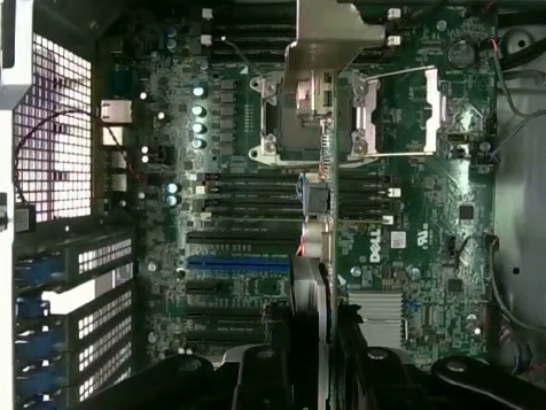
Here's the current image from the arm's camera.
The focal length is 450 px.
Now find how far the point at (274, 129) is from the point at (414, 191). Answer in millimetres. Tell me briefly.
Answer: Estimated: 121 mm.
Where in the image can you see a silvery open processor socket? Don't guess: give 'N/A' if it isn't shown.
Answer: (397, 114)
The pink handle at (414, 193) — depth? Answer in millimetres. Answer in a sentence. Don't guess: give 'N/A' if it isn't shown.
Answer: N/A
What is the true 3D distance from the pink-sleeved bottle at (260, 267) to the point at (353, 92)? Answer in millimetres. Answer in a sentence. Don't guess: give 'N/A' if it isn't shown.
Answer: N/A
